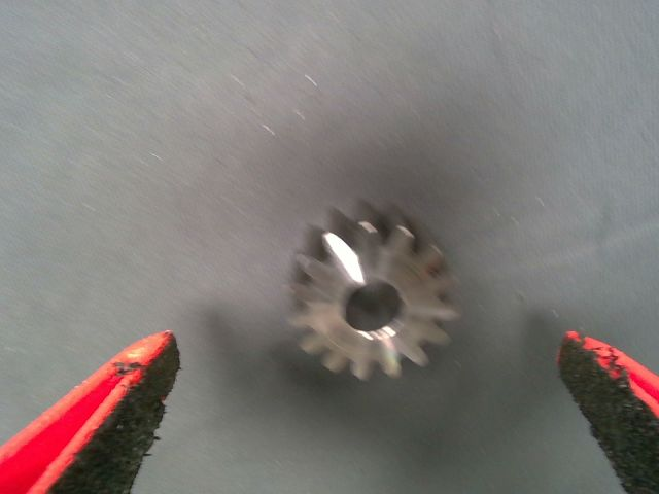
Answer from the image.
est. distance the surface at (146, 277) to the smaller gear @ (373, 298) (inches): 2.7
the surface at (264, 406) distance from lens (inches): 5.3
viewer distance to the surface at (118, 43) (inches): 3.9
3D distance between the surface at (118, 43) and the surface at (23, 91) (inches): 1.2
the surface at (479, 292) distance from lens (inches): 4.8
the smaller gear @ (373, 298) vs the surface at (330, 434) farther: surface at (330, 434)
